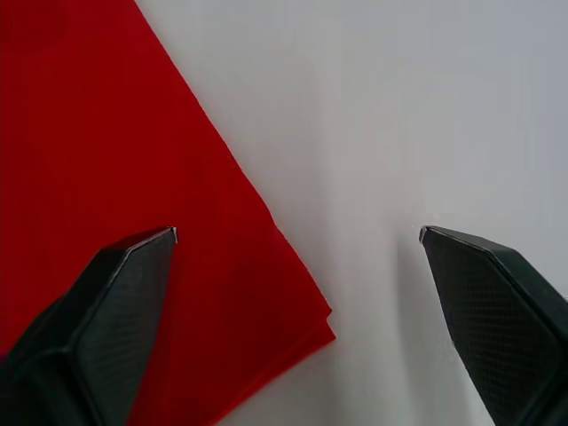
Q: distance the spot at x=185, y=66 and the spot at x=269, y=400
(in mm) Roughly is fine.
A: 132 millimetres
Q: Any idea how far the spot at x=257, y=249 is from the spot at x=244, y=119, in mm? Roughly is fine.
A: 54 millimetres
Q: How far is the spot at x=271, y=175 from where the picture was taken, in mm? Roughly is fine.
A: 126 millimetres
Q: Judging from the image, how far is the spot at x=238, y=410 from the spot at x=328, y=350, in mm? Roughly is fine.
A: 31 millimetres
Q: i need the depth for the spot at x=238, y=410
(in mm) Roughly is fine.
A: 95 millimetres
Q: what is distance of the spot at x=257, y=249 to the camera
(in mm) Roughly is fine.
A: 104 millimetres
